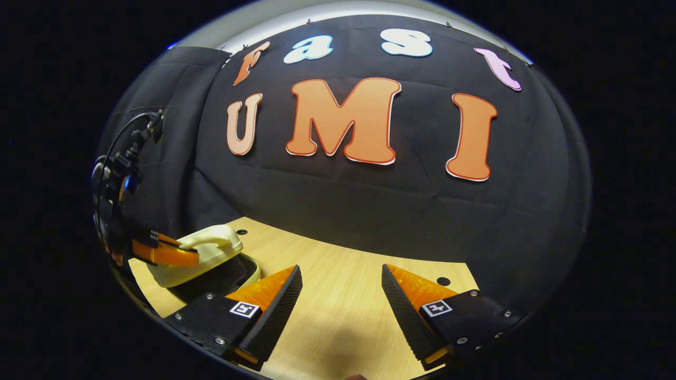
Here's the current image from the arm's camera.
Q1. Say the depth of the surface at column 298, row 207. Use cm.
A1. 60.8 centimeters.

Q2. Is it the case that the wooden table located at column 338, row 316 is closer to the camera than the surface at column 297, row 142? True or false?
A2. True.

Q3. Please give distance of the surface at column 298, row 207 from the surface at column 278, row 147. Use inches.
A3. 10.1 inches.

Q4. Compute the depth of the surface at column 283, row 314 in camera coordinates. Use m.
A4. 0.081 meters.

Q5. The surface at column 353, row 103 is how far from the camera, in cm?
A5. 42.2 centimeters.

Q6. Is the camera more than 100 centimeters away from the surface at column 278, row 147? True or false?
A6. False.

